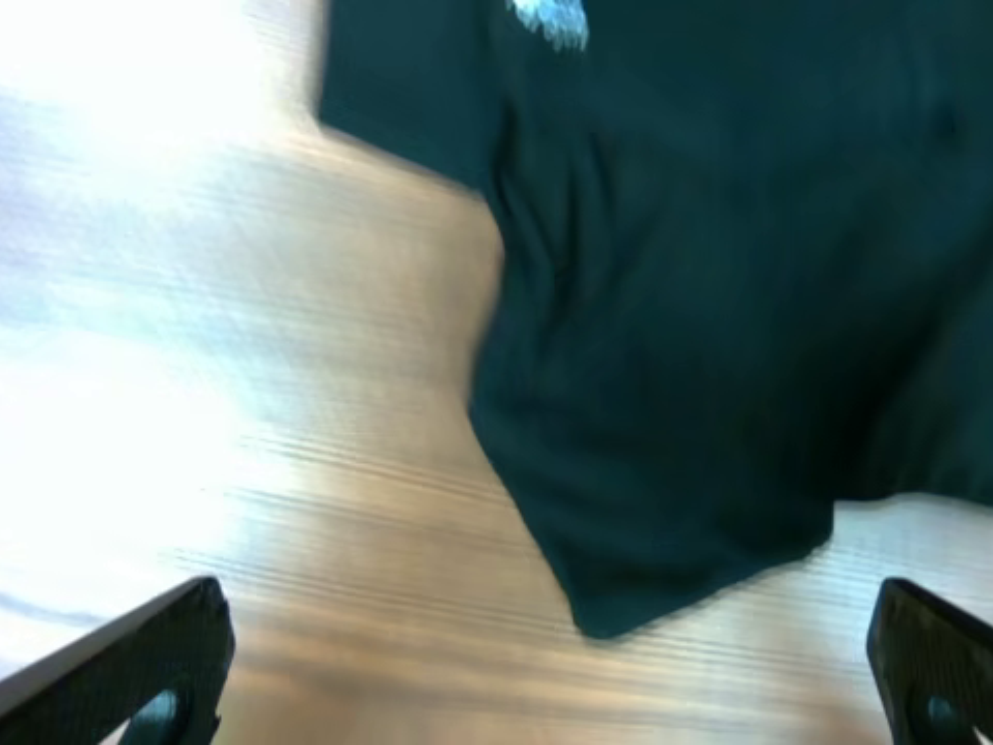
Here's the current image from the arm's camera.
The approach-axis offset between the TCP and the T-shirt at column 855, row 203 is 23.2 cm.
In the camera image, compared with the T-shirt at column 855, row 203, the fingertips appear lower.
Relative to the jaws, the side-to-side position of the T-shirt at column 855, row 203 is 13.4 cm right.
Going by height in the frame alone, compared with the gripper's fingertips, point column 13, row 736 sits lower.
